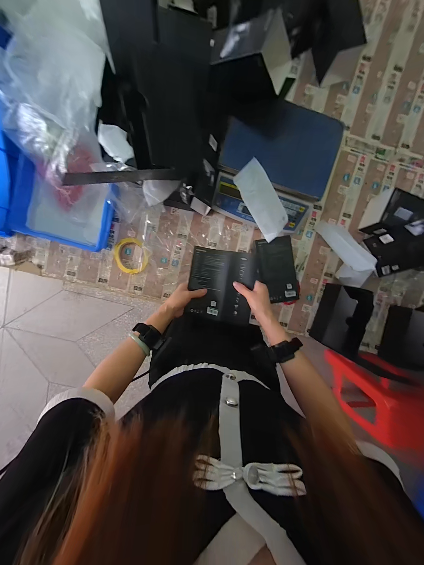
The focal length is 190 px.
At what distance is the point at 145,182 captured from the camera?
0.438m

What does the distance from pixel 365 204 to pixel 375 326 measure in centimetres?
40.6

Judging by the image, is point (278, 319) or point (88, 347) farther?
point (88, 347)

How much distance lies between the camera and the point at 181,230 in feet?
1.915

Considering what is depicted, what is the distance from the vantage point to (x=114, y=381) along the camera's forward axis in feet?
1.158

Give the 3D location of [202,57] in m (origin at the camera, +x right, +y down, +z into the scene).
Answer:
(-0.017, -0.412, 0.347)

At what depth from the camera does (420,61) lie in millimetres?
569

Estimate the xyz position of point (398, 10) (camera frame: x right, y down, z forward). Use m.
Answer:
(0.538, -0.784, 0.547)

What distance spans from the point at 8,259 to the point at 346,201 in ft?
3.499

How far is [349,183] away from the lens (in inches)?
23.24

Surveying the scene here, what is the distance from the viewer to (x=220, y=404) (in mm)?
207

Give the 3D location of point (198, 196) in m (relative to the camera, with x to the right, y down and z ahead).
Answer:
(-0.033, -0.204, 0.451)

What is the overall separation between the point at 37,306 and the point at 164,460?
1.856 metres

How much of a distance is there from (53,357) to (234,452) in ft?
6.143

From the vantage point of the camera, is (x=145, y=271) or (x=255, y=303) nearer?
(x=255, y=303)

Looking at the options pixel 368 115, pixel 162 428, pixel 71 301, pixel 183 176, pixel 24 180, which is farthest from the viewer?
pixel 71 301

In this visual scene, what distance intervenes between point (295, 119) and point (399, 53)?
46.8 cm

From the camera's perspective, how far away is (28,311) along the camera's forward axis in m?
1.458

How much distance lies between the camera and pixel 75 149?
44.6cm

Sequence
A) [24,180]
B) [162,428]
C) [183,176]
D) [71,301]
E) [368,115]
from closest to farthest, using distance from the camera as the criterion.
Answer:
[162,428]
[183,176]
[24,180]
[368,115]
[71,301]

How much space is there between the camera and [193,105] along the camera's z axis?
1.232 feet

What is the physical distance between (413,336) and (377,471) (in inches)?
19.64

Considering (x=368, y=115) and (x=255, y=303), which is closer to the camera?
(x=255, y=303)
